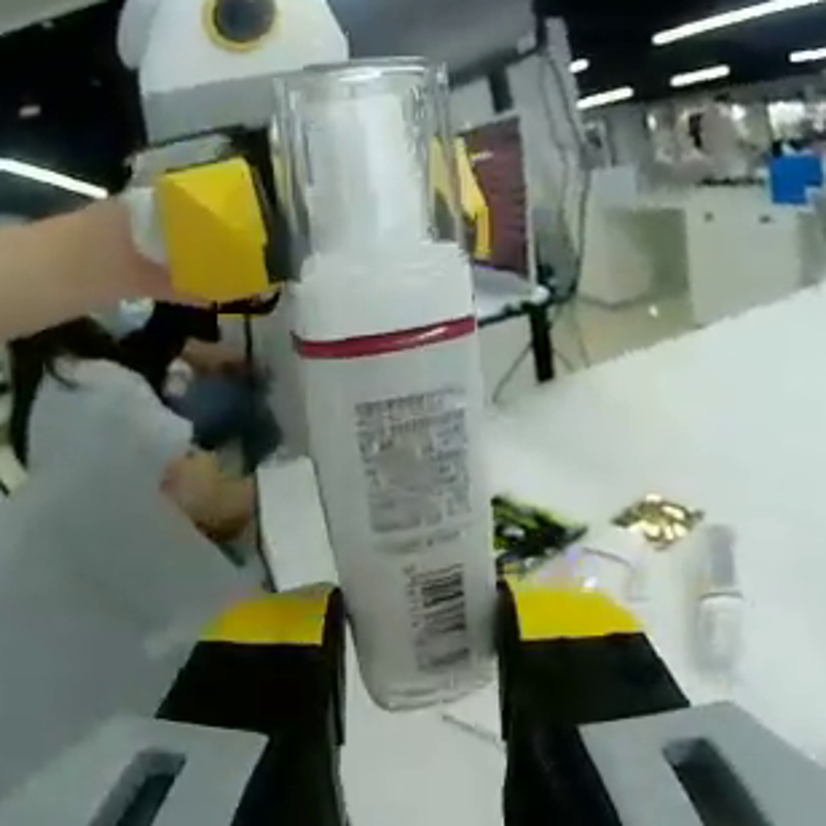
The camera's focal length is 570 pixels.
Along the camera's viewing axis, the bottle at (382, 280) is 8.0 centimeters out.
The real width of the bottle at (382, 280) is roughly 2.7 centimeters.
